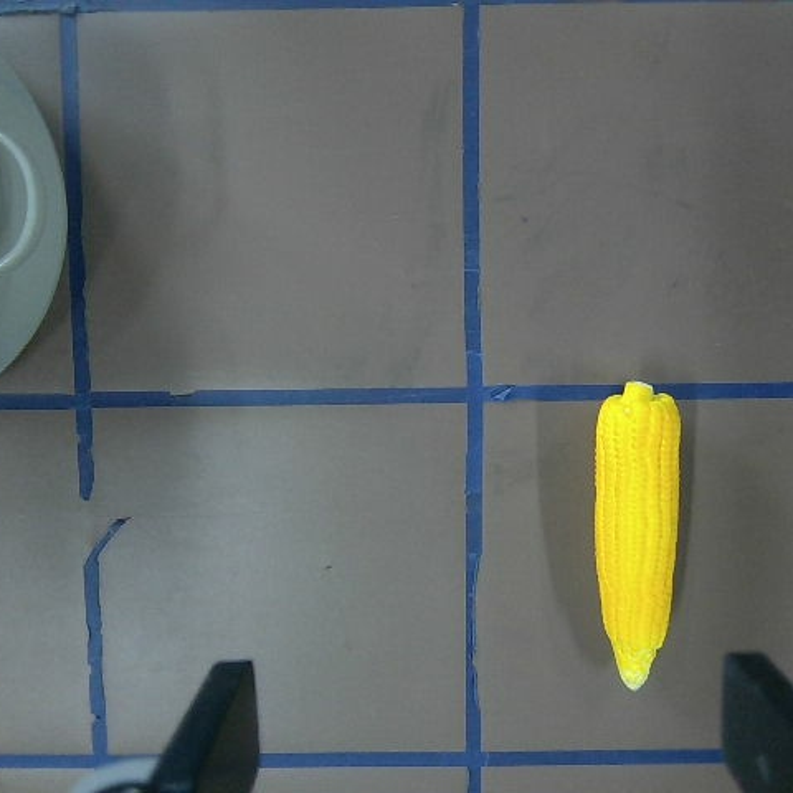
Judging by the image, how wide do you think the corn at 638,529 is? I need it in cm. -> 4.9
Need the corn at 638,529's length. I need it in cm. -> 18.7
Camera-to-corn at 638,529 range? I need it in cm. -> 43.6
